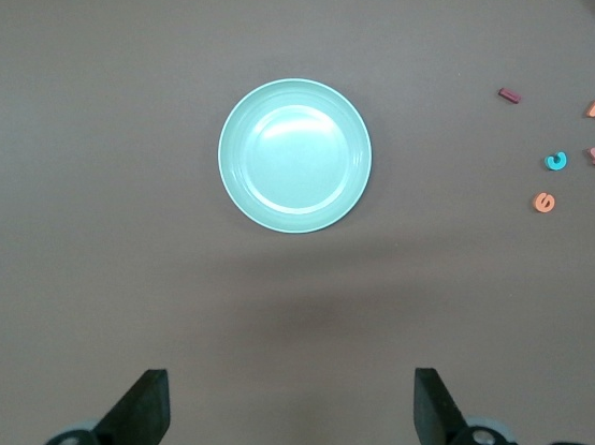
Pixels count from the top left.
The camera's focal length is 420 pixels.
### camera to the spot at (208, 291) distance pls
(Unit: centimetres)
59.8 centimetres.

### Let me know the depth of the spot at (580, 110). (Unit: centimetres)
52.2 centimetres.

### What is the distance between the camera and the spot at (115, 60), in centimetres?
55.8 centimetres.

### Estimate depth: the spot at (156, 193). (Unit: centimetres)
58.2 centimetres.

### How much distance separates the camera from the spot at (294, 411), in centimetres?
61.7 centimetres.

### Let me know the depth of the spot at (9, 61). (Unit: centimetres)
57.0 centimetres.

### What's the length of the vector from the spot at (156, 193) to the spot at (39, 296), in centimetres?
23.5 centimetres.

### How far away from the viewer does the spot at (39, 296) sit, in centimetres?
61.9 centimetres.

